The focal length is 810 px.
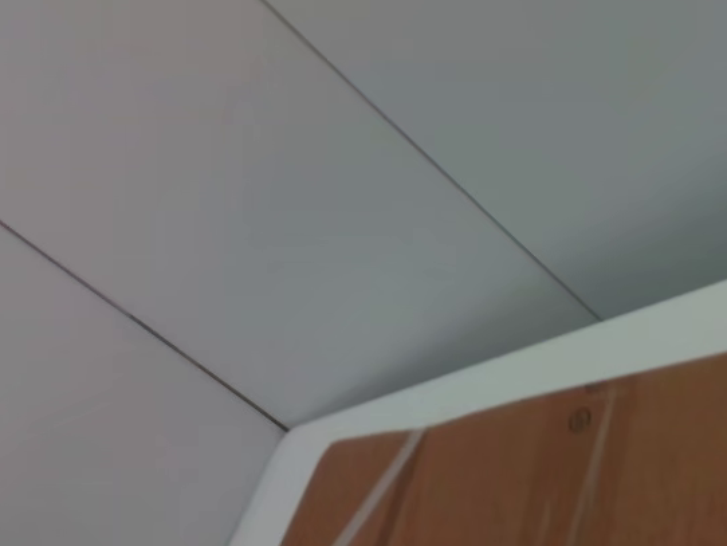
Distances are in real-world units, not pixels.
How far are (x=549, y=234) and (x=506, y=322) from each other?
0.092 m

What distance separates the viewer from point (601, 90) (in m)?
0.563

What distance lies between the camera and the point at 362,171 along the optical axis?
0.625 meters

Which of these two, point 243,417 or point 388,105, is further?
point 243,417

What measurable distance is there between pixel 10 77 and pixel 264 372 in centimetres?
31.5

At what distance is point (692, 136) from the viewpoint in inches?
22.27

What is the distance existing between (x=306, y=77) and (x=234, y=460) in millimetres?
384

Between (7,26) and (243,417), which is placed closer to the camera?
(7,26)

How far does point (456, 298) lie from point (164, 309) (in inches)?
9.91

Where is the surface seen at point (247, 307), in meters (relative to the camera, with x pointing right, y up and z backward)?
(-0.100, -0.030, -0.699)

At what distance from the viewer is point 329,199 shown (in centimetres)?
64.0

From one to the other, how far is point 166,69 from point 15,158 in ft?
0.489

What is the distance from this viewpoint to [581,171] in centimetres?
59.9

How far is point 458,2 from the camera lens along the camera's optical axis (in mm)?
545

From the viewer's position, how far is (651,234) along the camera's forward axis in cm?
61.6

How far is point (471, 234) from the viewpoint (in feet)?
2.113

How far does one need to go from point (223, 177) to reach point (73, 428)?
282 millimetres

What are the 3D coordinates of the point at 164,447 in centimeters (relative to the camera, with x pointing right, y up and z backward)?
(-18.6, -16.3, -76.6)

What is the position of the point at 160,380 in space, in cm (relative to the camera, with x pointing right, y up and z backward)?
(-18.5, -9.8, -74.4)

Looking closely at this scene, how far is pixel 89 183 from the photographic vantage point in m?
0.651
